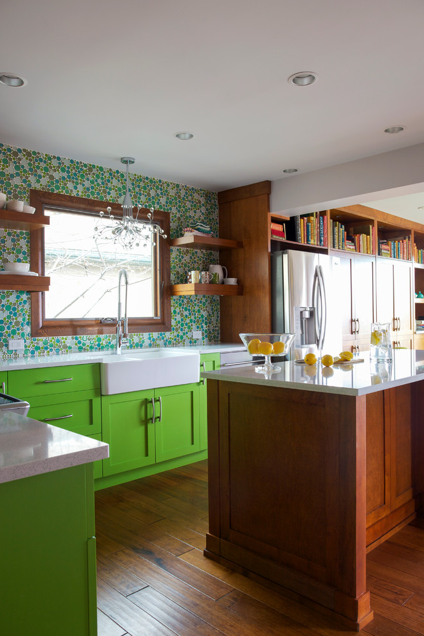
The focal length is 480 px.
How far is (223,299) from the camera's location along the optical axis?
4.97 m

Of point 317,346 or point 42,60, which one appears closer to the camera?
point 42,60

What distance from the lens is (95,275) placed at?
406cm

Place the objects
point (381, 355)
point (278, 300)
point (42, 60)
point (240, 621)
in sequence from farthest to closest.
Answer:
point (278, 300) → point (381, 355) → point (42, 60) → point (240, 621)

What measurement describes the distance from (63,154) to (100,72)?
1.37 metres

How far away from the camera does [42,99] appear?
2.79m

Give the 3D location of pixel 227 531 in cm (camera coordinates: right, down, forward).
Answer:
(7, 106, 238)

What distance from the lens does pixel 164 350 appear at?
434cm

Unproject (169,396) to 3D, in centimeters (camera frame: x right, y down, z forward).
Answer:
(-34, 61, 377)

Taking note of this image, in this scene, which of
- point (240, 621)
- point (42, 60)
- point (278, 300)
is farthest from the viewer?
point (278, 300)

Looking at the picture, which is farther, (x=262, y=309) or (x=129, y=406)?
(x=262, y=309)

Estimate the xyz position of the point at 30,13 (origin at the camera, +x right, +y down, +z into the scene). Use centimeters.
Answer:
(-76, -127, 201)

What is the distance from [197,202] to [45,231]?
1627mm

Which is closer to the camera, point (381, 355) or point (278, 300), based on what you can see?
point (381, 355)

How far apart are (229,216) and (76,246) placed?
5.39ft

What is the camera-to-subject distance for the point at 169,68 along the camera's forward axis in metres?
2.47

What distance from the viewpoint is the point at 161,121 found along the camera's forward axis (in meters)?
3.15

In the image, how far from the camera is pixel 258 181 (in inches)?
179

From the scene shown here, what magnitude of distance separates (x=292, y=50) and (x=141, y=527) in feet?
8.73

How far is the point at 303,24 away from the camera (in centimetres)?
212

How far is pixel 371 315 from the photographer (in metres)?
5.60

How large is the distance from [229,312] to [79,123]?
7.83 ft

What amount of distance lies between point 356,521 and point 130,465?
6.63 feet
